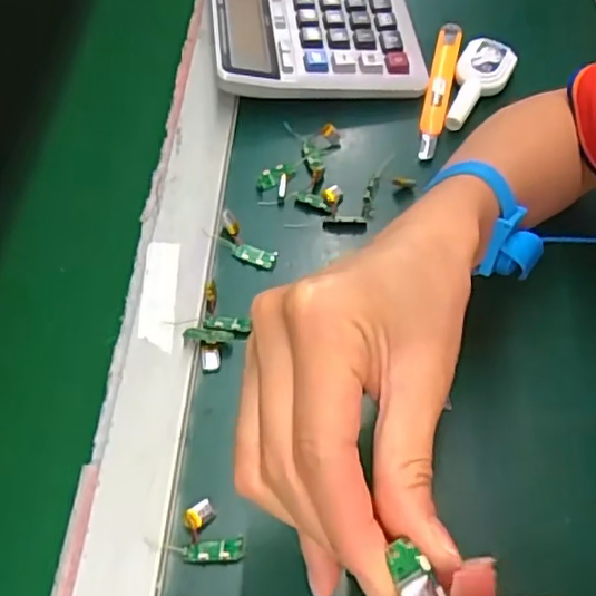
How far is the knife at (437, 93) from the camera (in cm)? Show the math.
Opposite edges: (452, 23), (423, 163)
True size parallel to the image plane ≈ 10.9 cm
Apparent size = √((452 − 423)² + (163 − 23)²) = 143 px
Focal length ≈ 690 px
Distance = focal length × true size / apparent size = 690 × 10.9 / 143 = 52.6 cm
